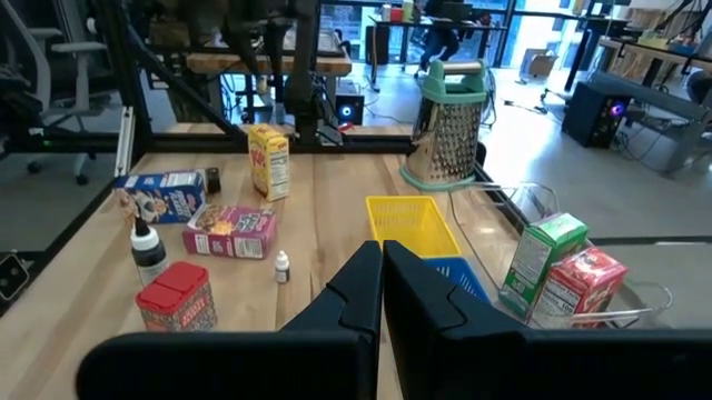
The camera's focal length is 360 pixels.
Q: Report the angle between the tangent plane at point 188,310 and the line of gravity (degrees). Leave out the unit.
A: 1
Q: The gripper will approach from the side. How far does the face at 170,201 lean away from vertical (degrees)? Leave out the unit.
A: 4
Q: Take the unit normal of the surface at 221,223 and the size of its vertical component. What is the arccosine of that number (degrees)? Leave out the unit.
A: 2
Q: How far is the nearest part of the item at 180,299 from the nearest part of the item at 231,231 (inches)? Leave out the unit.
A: 4.3
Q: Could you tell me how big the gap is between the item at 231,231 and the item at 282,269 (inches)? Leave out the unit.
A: 1.7
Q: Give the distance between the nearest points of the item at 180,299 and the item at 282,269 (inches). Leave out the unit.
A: 3.6
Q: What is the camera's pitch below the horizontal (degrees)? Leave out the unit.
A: 32
